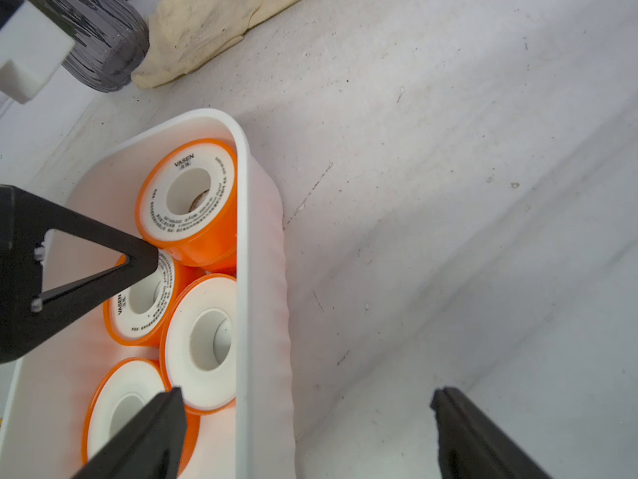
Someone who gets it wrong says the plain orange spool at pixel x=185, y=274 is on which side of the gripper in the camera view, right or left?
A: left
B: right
B

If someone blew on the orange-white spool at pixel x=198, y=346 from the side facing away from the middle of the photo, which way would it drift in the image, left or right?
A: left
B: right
B

